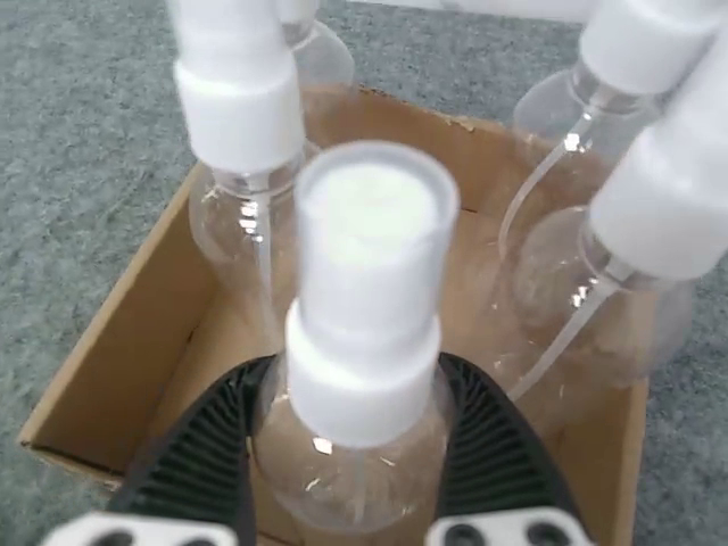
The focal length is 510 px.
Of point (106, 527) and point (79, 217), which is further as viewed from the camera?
point (79, 217)

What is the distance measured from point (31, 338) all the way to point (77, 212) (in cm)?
6.6

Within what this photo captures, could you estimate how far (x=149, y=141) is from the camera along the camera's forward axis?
0.274 metres

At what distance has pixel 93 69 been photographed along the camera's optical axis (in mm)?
303

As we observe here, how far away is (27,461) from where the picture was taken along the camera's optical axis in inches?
7.69

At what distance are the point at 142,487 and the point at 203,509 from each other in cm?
1.1

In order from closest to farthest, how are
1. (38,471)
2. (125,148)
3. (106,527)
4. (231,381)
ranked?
(106,527)
(231,381)
(38,471)
(125,148)

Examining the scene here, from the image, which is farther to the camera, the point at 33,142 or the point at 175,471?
the point at 33,142

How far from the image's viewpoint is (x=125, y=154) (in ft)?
0.885

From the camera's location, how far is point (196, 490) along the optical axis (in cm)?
9.0

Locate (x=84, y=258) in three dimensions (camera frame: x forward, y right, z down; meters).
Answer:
(0.235, -0.132, -0.007)

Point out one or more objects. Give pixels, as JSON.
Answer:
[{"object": "box", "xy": [134, 332]}]

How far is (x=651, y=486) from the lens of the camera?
0.181m

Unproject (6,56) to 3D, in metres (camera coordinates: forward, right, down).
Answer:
(0.314, -0.227, -0.134)

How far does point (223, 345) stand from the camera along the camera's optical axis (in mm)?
227

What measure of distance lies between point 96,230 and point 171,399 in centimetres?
9.1

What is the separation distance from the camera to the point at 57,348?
0.705 feet

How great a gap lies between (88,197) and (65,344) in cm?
7.7
